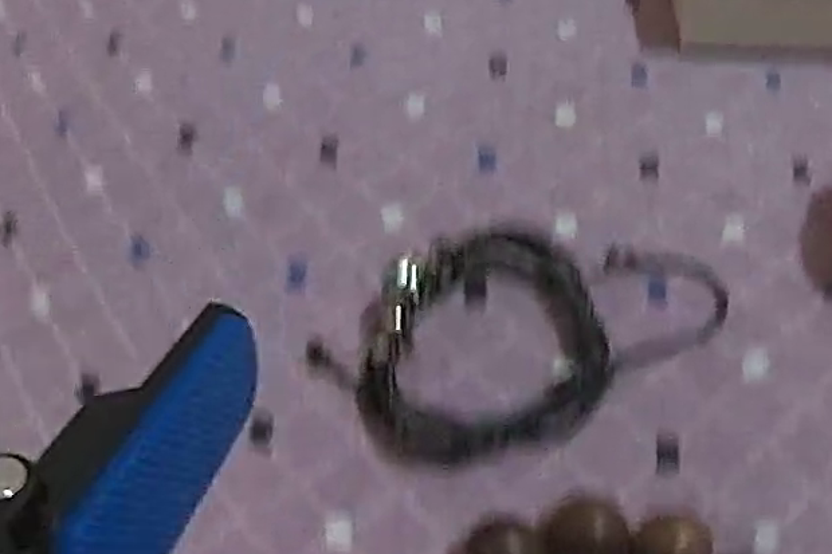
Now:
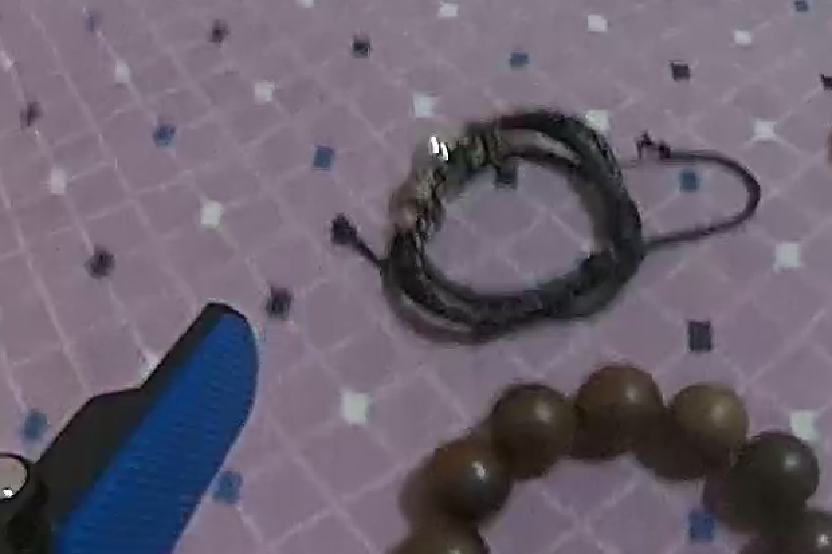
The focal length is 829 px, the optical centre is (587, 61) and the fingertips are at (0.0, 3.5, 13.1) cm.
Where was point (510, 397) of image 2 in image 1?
[483, 533]
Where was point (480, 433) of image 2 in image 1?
out of view
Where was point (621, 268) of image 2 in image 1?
[590, 388]
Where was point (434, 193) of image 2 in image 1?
[404, 321]
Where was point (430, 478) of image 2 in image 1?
out of view
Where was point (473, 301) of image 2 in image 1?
[446, 423]
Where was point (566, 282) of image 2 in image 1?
[537, 403]
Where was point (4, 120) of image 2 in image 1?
out of view
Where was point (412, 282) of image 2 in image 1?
[386, 411]
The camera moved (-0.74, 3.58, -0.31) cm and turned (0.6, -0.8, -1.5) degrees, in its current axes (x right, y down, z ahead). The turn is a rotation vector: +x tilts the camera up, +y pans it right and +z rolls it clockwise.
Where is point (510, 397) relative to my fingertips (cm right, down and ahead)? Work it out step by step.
In image 1: (483, 533)
Lens distortion: too large to triangulate
Depth ≈ 16.8 cm
Right of the camera ≈ -1.7 cm
Down from the camera ≈ 7.3 cm
From the fingertips = (right, down, depth) - fingertips = (-1.7, 7.3, 16.8) - (0.0, 3.5, 13.1) = (-1.7, 3.8, 3.7) cm
Between the fingers? no
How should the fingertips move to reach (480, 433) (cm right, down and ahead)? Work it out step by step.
In image 1: out of view, so can't triangulate
Depth ≈ 16.8 cm
Right of the camera ≈ -2.4 cm
Down from the camera ≈ 8.2 cm
From the fingertips = (right, down, depth) - fingertips = (-2.4, 8.2, 16.8) - (0.0, 3.5, 13.1) = (-2.4, 4.7, 3.7) cm
Between the fingers? no
